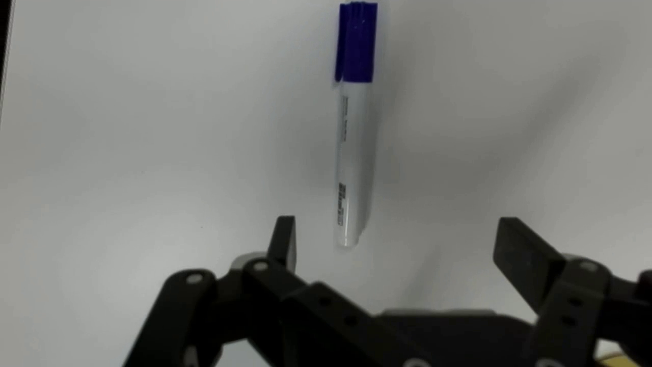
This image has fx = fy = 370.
[request] Depth to the spot at column 313, row 25, please. Give it in centimetres. Format: JSON
[reply] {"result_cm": 19.6}
[request] How far away from the viewer does the spot at column 410, row 215 sit? Give it in centimetres. Format: JSON
[reply] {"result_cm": 22.8}
[request] The spot at column 178, row 62 — depth? Give it in centimetres. Format: JSON
[reply] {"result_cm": 20.3}
[request] What's the camera depth reading for the spot at column 551, row 330? Give it in centimetres. Format: JSON
[reply] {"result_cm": 8.0}
[request] Please estimate how far the spot at column 104, row 149 lies from the spot at column 489, row 292. Give it in centimetres. Format: JSON
[reply] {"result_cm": 25.4}
[request] The spot at column 489, row 292 closer than 10 centimetres to the lens? Format: JSON
[reply] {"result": false}
[request] Say the depth of the spot at column 104, row 149. Give it in centimetres. Format: JSON
[reply] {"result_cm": 22.0}
